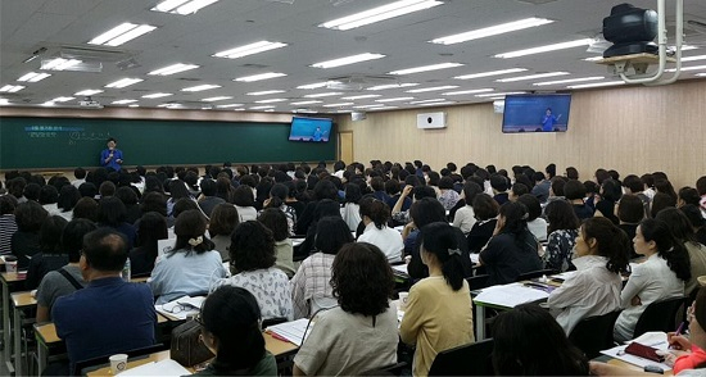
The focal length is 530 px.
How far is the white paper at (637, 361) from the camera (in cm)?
283.3
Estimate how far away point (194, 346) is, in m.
2.676
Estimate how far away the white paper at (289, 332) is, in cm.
319.1
